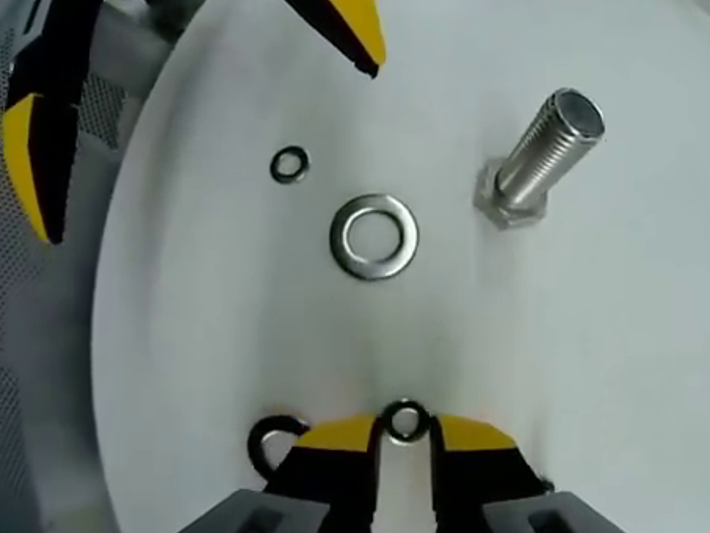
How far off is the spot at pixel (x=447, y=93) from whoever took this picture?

~5.7 in

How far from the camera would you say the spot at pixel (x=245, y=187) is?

~5.8 in

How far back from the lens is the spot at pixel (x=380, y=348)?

~5.0 in

